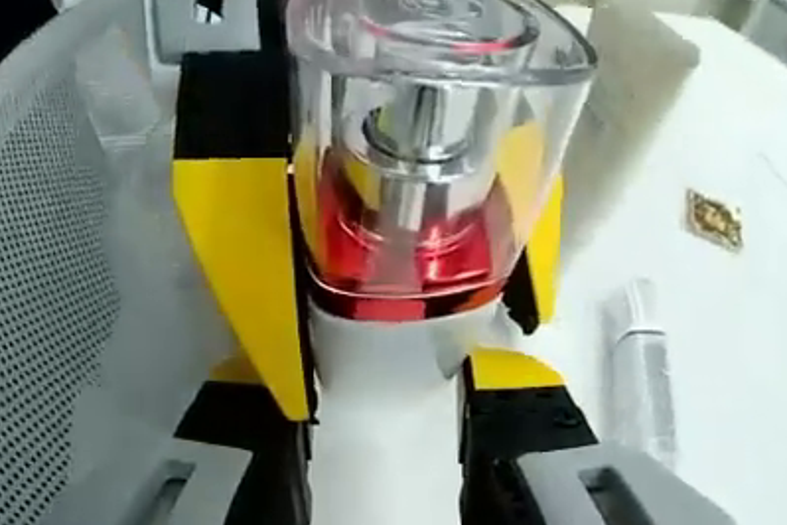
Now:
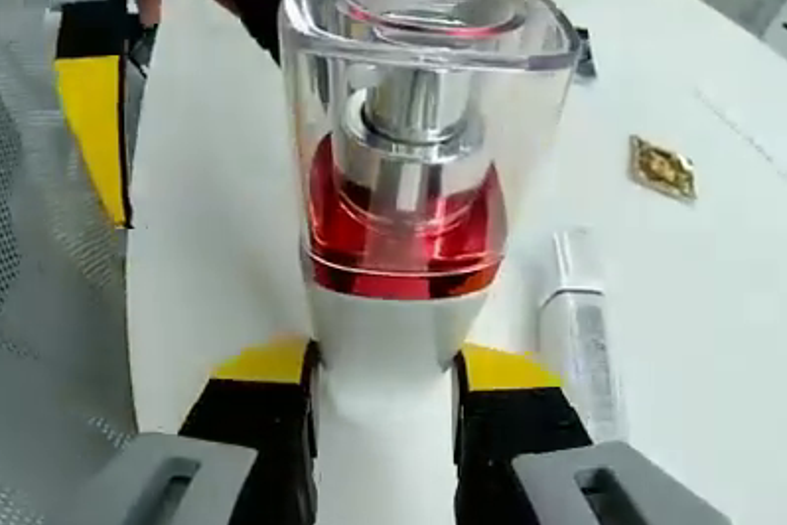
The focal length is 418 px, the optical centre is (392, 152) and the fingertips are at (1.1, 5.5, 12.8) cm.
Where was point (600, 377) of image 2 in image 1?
[663, 408]
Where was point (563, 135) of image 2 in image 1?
[629, 191]
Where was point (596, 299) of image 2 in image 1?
[661, 338]
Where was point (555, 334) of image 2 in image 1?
[626, 370]
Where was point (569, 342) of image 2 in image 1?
[637, 376]
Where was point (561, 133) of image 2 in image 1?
[627, 190]
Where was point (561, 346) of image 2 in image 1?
[631, 380]
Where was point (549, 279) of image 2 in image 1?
[619, 321]
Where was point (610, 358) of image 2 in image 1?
[670, 389]
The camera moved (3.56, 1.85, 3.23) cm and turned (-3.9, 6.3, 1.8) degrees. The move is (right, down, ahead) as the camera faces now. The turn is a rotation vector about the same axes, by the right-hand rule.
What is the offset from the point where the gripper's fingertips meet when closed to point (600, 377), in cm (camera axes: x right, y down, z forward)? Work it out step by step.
Same point in image 1: (663, 408)
Lens distortion: too large to triangulate
Depth ≈ 14.1 cm
Right of the camera ≈ 8.7 cm
Down from the camera ≈ 9.5 cm
Offset = (right, down, depth) − fingertips = (8.7, 9.5, 14.1) − (1.1, 5.5, 12.8) = (7.6, 4.0, 1.3) cm
Between the fingers? no
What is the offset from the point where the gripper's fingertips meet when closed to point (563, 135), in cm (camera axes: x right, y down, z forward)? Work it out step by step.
Same point in image 1: (629, 191)
Lens distortion: too large to triangulate
Depth ≈ 31.5 cm
Right of the camera ≈ 13.6 cm
Down from the camera ≈ -1.4 cm
Offset = (right, down, depth) − fingertips = (13.6, -1.4, 31.5) − (1.1, 5.5, 12.8) = (12.5, -6.9, 18.7) cm
Between the fingers? no
